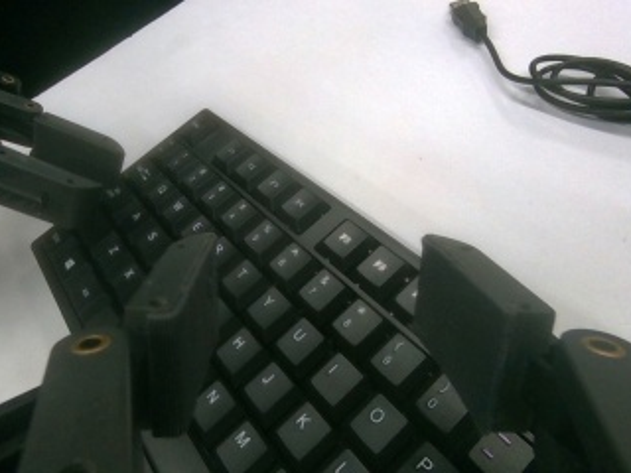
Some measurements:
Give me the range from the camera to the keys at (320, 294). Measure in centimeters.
16.2

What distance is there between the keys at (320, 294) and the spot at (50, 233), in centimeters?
15.9

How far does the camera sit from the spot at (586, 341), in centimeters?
7.0

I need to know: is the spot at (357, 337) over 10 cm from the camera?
Yes.

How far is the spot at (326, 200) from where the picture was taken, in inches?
7.6

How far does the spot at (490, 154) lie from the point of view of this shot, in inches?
8.4

